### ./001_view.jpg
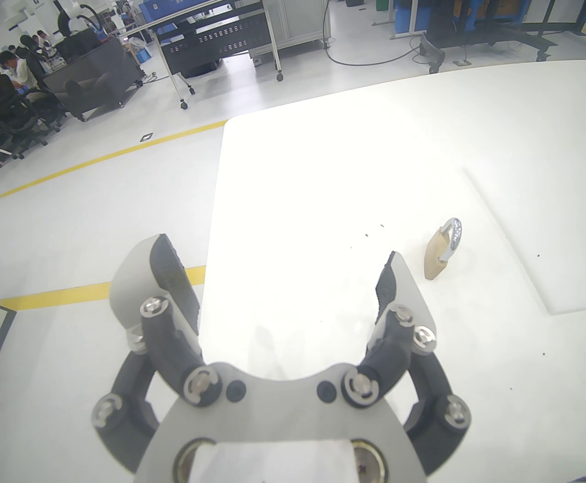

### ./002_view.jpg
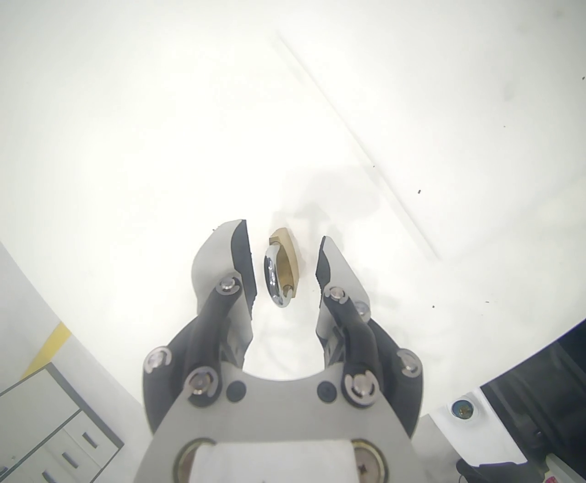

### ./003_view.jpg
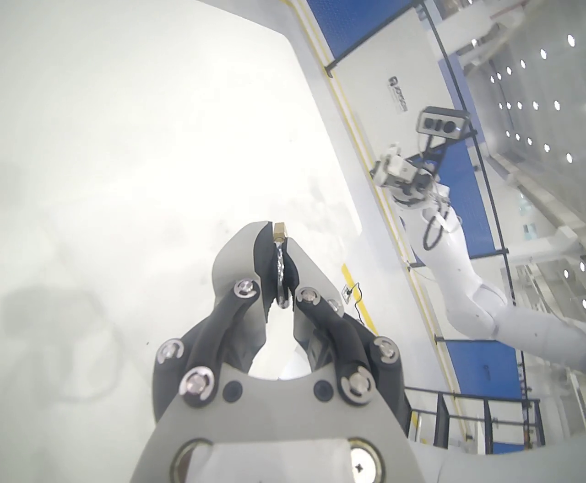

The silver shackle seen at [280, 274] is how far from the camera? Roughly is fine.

Roughly 116 mm

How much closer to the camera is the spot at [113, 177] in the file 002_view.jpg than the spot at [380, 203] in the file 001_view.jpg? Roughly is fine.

94 mm

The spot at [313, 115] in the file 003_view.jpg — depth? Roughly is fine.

Roughly 593 mm

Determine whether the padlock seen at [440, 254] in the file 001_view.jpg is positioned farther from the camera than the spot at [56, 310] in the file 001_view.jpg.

No

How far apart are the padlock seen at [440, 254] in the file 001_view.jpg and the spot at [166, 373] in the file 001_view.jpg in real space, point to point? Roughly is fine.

Roughly 226 mm

